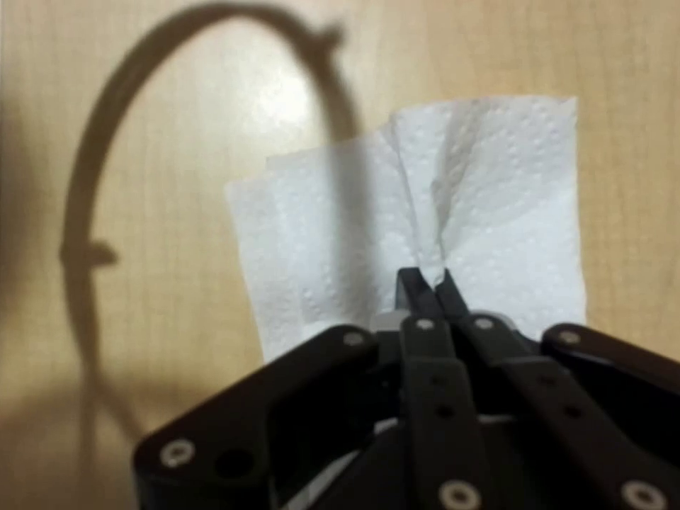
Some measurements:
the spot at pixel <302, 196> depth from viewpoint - 6.8 inches
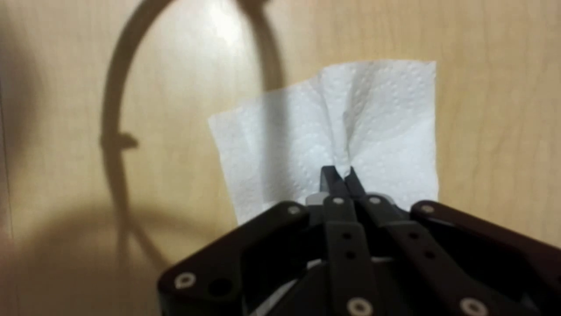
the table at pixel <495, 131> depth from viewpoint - 6.7 inches
